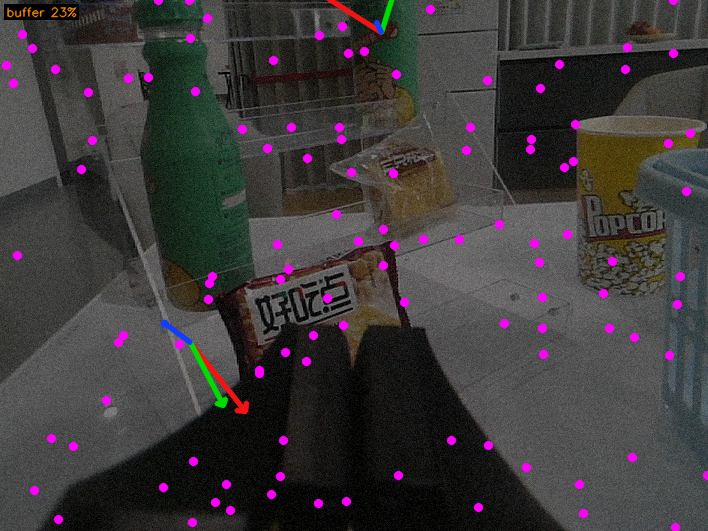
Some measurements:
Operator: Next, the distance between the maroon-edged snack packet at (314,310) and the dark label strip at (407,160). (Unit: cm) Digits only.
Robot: 17.6
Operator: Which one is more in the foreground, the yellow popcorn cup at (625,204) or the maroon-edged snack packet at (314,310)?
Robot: maroon-edged snack packet
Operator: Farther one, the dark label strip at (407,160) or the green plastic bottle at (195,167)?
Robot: dark label strip
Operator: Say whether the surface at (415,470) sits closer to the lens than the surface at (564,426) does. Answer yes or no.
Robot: yes
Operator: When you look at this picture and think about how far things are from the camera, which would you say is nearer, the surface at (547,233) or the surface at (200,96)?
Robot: surface at (200,96)
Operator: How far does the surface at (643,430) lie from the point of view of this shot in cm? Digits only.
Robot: 38.5
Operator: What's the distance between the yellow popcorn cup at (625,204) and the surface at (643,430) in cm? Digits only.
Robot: 23.7
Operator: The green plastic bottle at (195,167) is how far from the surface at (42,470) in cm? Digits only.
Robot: 24.1
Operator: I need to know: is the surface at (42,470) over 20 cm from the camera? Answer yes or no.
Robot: yes
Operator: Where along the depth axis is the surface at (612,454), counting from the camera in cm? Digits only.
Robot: 36.5
